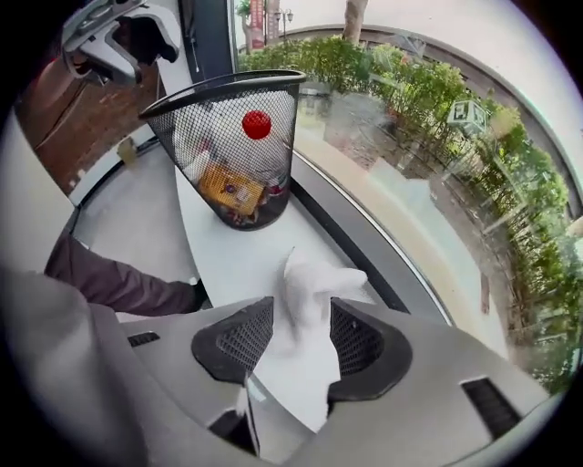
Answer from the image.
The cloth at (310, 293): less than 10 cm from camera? no
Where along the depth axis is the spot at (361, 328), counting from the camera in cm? About 6.5 cm from the camera.
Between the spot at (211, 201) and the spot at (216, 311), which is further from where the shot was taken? The more distant is the spot at (211, 201).
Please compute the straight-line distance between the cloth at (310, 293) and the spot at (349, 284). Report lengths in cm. Approximately 6.5 cm.
